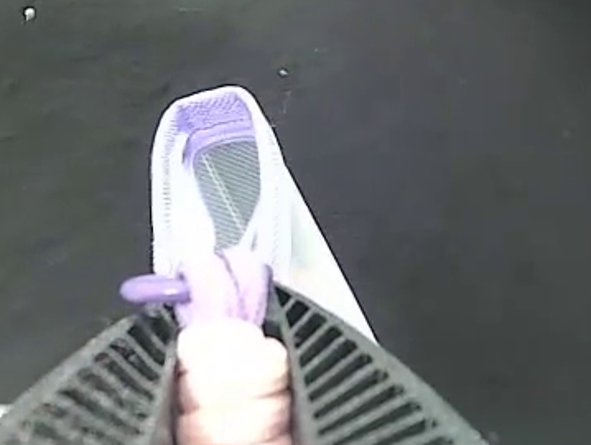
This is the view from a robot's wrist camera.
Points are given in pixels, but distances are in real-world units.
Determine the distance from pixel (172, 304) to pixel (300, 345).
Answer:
21 mm
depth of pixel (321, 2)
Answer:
423 mm
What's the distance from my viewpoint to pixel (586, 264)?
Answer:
374 mm
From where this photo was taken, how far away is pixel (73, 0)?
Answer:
422 mm
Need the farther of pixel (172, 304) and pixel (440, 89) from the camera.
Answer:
pixel (440, 89)
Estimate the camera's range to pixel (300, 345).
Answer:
117 mm
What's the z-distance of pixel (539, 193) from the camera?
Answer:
386 mm
